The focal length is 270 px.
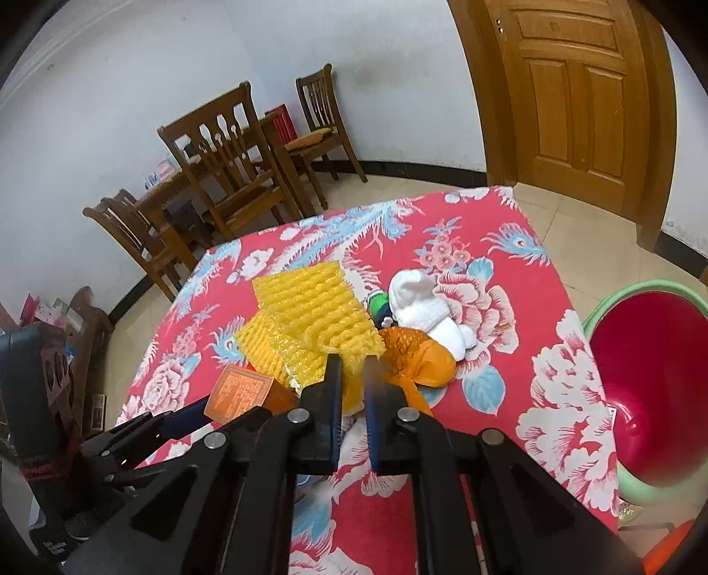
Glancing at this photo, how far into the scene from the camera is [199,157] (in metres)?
0.944

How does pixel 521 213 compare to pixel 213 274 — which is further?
pixel 213 274

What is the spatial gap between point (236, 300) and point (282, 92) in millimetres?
2265

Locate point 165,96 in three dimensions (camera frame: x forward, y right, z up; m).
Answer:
(1.507, -1.659, 1.759)

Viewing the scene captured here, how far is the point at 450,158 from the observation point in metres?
1.353

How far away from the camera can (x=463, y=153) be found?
1.269 meters

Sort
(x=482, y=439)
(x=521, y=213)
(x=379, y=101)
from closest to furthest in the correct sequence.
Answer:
(x=482, y=439), (x=521, y=213), (x=379, y=101)

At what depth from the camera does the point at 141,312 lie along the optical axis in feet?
6.160

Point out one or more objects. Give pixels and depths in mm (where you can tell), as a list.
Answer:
- table (548, 424): 136 mm
- red bin (655, 381)
- yellow foam net (323, 309)

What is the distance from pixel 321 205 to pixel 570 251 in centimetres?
151.3

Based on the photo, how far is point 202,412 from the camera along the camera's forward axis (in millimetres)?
162

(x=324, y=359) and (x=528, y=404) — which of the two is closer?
(x=324, y=359)

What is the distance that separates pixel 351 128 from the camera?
170.6 cm

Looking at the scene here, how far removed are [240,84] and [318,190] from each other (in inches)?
36.91

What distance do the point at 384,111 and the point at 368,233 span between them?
4.906 ft

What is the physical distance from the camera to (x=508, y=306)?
21.5 centimetres

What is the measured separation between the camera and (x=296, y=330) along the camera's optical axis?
0.137m

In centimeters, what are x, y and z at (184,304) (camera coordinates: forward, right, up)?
(40.8, -28.8, -1.9)
